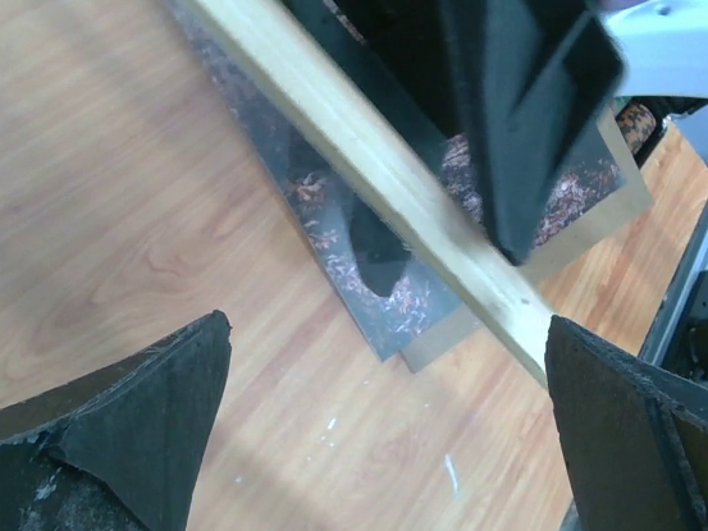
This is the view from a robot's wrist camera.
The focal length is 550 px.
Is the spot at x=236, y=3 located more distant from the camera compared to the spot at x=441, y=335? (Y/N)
N

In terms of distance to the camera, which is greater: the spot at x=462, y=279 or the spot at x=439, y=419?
The spot at x=439, y=419

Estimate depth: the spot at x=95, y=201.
About 13.7 inches

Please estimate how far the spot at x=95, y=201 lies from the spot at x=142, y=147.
About 1.9 inches

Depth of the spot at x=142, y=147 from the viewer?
About 14.5 inches

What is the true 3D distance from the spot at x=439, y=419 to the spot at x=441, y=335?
About 2.5 inches

